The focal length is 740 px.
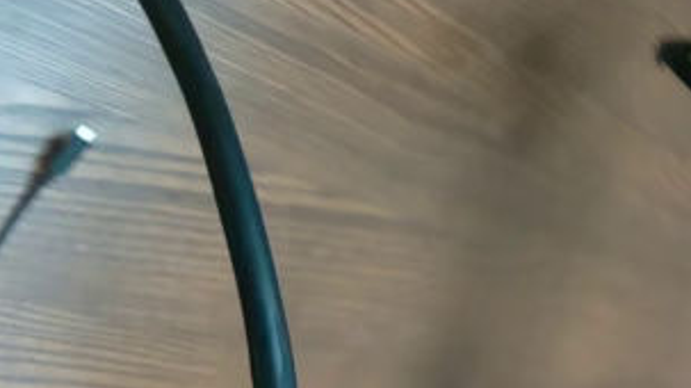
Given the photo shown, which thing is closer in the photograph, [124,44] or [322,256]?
[124,44]

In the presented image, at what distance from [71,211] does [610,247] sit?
54.5 cm

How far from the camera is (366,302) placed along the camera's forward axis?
0.572m

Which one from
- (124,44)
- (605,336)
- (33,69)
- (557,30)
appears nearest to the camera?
(33,69)

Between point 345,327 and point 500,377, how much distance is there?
0.631 ft

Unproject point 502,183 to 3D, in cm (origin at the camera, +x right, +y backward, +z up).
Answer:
(13.5, -65.6, 0.9)

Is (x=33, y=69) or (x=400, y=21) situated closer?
(x=33, y=69)

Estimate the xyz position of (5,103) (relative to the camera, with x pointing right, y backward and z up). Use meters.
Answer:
(-0.189, -0.398, 0.050)

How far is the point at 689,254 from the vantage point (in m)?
0.862

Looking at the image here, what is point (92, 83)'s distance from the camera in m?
0.427

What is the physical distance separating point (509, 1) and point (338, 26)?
7.27 inches

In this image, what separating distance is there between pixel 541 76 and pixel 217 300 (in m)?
0.362

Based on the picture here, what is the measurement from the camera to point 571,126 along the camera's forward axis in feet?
2.318

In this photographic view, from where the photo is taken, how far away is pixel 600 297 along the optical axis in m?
0.764

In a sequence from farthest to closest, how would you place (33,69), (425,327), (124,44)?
1. (425,327)
2. (124,44)
3. (33,69)

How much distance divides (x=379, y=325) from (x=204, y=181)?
194 millimetres

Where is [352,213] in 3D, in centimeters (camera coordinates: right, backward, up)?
(0.4, -55.6, -1.5)

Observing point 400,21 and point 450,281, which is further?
point 450,281

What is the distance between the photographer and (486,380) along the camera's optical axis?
26.28 inches

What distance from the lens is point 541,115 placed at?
2.230 ft

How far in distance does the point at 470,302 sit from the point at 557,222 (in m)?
0.129

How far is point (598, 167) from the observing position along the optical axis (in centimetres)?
74.0

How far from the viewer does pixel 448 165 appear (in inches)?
24.10
